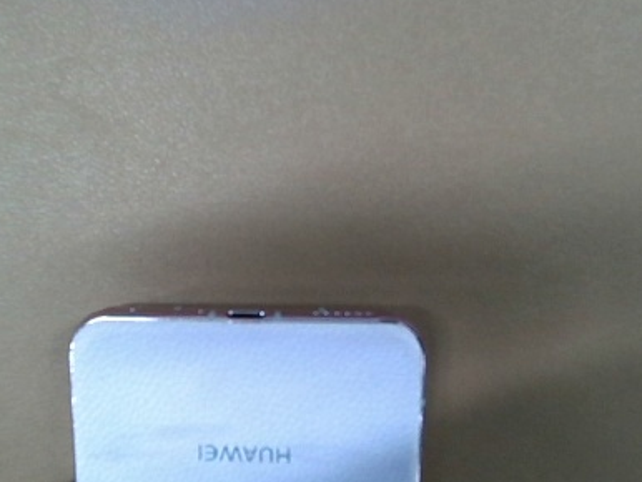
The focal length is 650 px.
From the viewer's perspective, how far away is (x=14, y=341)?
145 mm

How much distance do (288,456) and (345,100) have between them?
79 millimetres

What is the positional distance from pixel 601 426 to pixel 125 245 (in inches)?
4.73

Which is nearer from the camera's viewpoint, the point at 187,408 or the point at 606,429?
the point at 187,408

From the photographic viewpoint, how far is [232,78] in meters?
0.14

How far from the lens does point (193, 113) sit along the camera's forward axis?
0.14 meters

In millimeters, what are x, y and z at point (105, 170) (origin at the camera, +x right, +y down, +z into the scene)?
(-48, -16, 144)

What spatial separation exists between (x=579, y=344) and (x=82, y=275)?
4.60 inches

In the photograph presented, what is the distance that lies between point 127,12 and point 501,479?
0.14 m

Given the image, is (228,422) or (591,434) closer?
(228,422)

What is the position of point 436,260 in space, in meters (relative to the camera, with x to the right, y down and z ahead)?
(0.026, 0.005, 0.149)

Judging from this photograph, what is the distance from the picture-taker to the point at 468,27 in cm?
14.7

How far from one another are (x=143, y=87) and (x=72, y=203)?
31 millimetres

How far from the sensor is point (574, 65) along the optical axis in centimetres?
14.9

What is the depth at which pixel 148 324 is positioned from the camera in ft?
0.43

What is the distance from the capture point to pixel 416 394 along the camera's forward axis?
0.13m

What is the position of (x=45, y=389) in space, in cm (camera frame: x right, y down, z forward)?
(-6.4, 3.5, 14.6)

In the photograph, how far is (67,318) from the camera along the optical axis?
0.14 meters

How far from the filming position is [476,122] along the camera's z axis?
0.486ft

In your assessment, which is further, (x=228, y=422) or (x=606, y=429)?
(x=606, y=429)

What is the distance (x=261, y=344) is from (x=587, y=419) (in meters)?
0.08
